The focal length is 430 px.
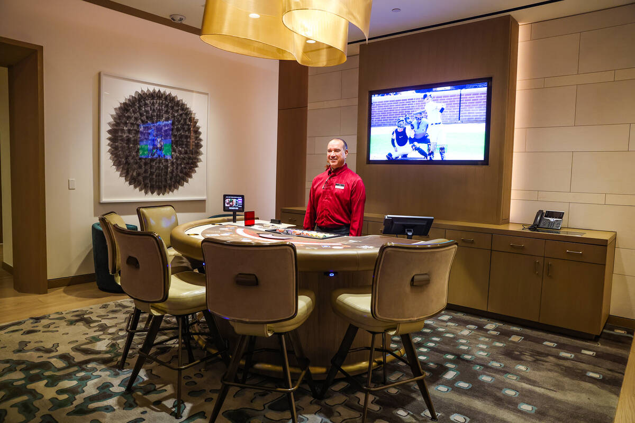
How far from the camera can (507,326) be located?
13.4 ft

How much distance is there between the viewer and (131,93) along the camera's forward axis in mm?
5305

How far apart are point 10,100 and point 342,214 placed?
12.8ft

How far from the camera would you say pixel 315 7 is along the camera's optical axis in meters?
2.28

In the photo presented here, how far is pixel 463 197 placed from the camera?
4742 millimetres

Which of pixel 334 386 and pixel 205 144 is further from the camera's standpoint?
pixel 205 144

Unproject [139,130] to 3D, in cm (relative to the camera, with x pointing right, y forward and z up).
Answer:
(-224, 540, 102)

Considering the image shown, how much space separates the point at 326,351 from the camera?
2830mm

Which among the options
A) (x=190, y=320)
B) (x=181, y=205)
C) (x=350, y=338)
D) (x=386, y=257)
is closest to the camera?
(x=386, y=257)

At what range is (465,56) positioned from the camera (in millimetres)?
4676

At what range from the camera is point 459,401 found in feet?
8.59

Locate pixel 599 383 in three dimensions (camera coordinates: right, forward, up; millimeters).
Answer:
(1926, 2932, -1174)

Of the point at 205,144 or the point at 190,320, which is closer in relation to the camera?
the point at 190,320

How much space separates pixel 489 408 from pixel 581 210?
2688 mm

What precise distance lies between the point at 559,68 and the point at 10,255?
272 inches

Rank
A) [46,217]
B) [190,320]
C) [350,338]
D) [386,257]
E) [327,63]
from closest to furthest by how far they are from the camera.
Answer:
[386,257] < [350,338] < [327,63] < [190,320] < [46,217]

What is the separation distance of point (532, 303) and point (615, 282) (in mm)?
907

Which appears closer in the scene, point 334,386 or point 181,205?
point 334,386

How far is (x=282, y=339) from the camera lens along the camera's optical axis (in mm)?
2287

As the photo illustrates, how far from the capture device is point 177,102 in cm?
577

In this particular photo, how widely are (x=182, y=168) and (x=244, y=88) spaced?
1687 millimetres

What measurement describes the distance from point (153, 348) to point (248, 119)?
4273 millimetres

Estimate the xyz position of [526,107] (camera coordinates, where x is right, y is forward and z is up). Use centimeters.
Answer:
(224, 459, 112)
